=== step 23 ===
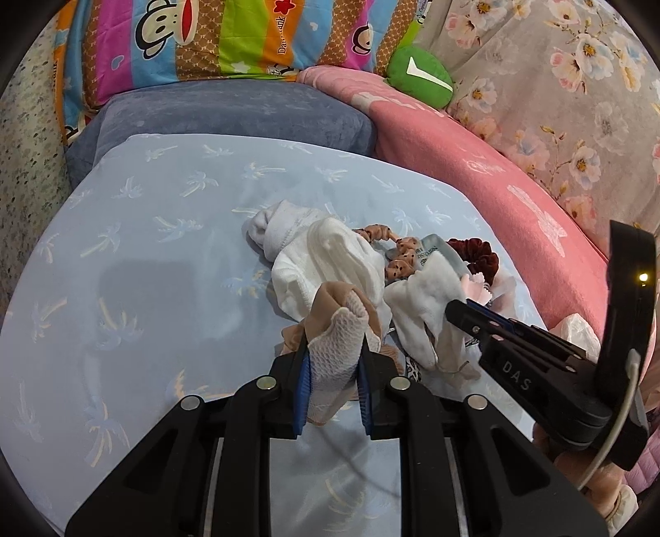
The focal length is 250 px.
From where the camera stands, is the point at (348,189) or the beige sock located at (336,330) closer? The beige sock located at (336,330).
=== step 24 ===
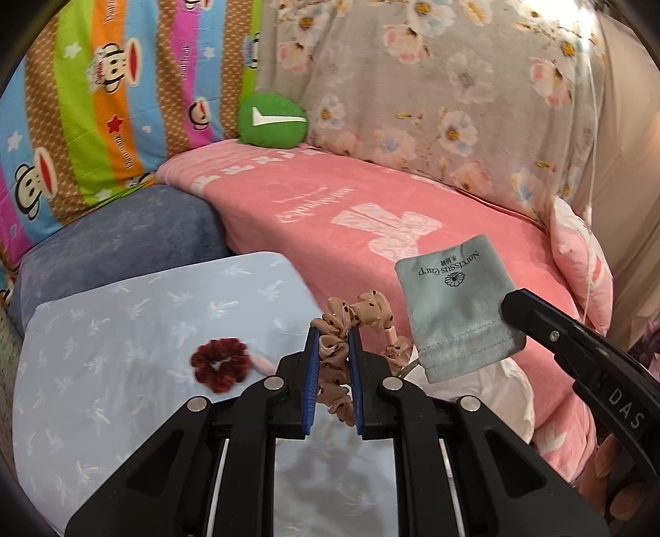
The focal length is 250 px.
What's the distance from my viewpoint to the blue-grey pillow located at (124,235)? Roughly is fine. 52 centimeters.
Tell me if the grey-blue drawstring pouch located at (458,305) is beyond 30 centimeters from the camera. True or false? False.
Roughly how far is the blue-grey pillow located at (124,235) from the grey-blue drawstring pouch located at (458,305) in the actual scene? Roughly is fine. 78 centimeters.
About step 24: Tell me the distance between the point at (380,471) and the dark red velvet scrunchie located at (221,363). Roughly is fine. 24 centimeters.
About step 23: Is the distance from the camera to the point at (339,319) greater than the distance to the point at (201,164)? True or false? False.
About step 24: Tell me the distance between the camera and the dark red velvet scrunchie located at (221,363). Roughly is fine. 29 centimeters.
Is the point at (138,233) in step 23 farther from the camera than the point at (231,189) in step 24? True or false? False.
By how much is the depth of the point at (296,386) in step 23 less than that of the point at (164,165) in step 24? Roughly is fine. 72 centimeters.
